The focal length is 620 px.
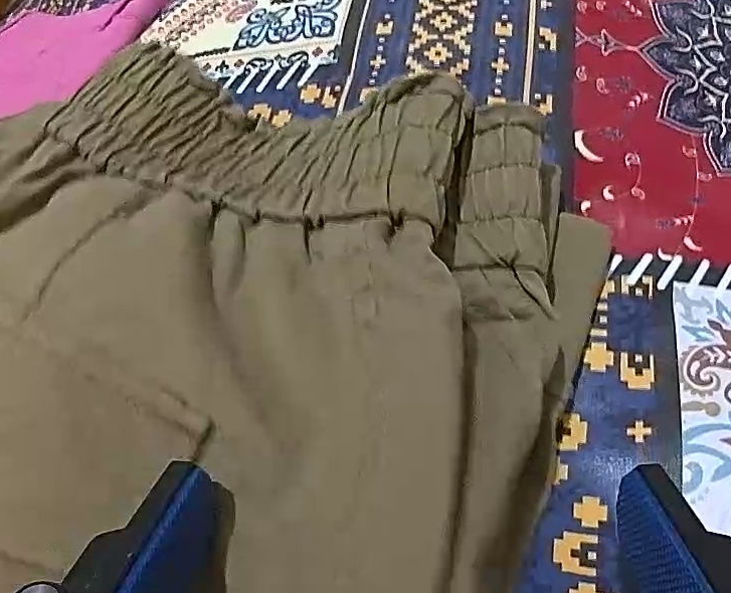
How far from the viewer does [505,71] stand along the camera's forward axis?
0.233 m

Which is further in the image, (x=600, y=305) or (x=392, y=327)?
(x=600, y=305)

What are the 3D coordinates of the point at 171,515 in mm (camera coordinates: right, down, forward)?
(-33, 36, 97)

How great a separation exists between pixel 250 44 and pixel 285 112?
0.052 metres

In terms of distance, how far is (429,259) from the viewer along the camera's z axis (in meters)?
0.160

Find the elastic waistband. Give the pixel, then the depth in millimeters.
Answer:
[270, 153], 197 millimeters

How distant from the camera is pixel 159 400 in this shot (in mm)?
139

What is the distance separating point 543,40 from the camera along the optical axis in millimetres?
236

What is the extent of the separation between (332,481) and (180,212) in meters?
0.094

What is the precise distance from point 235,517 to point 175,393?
0.035 metres

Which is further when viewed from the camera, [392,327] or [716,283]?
[716,283]

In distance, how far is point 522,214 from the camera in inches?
6.73

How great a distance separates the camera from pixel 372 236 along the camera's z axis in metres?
0.168

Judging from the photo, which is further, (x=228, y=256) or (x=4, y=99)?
(x=4, y=99)

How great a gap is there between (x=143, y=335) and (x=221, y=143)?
3.27 inches

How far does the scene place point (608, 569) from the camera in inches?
5.35

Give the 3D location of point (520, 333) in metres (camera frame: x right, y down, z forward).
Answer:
(0.040, 0.009, 0.158)

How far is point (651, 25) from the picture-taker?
0.773 feet
